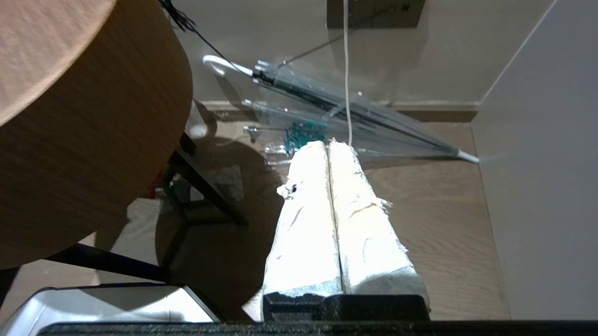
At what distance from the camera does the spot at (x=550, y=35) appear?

21 in.

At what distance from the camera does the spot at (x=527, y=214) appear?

24 in.

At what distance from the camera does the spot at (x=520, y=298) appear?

25 in.

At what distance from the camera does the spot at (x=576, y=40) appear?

19 in.

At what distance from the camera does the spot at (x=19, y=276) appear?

30 in.

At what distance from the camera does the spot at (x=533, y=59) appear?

23 in.

